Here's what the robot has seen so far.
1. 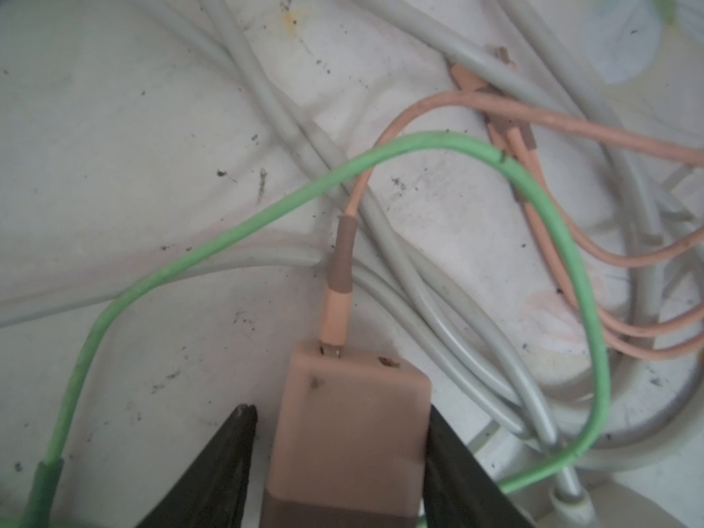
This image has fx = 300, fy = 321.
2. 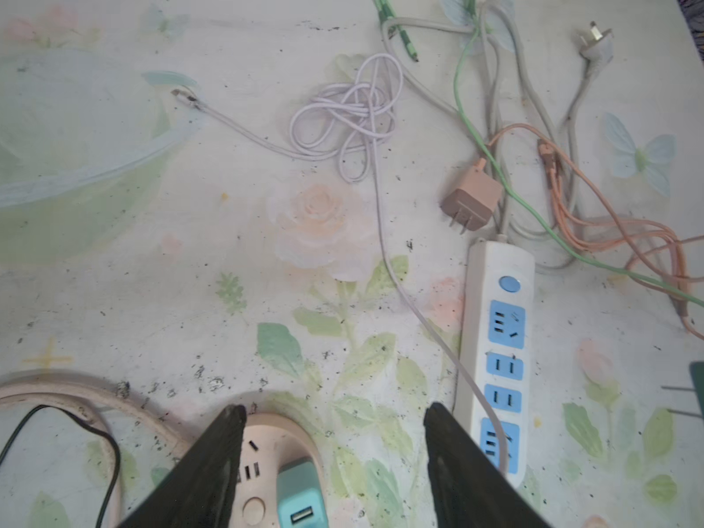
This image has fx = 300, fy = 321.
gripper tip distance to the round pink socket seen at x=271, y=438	0.145 meters
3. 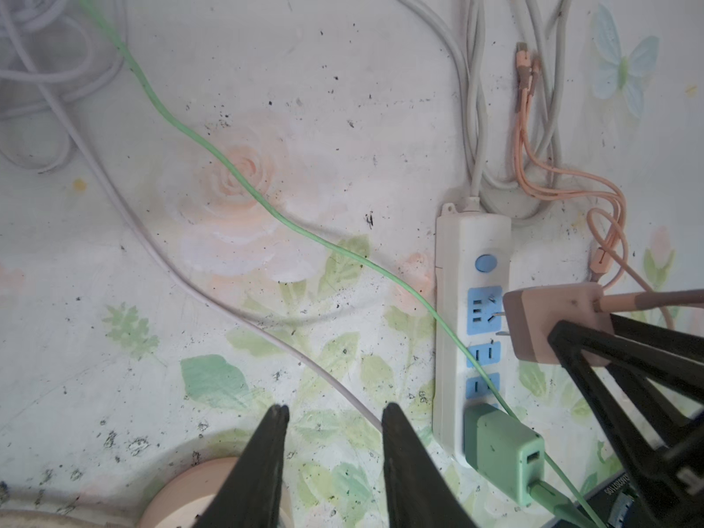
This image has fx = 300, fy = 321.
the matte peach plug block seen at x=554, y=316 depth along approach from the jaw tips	0.072 meters
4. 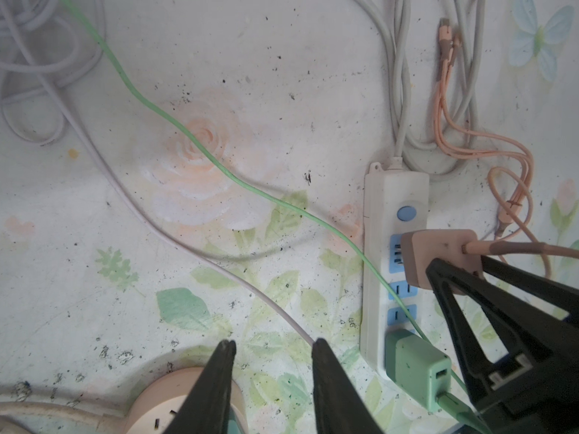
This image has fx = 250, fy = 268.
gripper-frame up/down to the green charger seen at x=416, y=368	Down 0.105 meters
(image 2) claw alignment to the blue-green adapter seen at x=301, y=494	Left 0.018 meters and down 0.101 meters
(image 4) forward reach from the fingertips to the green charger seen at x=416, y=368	0.063 meters
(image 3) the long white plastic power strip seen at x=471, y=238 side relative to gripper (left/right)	Right
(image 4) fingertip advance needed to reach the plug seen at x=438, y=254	0.088 meters
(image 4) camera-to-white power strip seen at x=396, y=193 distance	0.219 meters
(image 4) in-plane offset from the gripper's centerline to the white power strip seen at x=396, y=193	Right 0.110 meters and up 0.005 meters
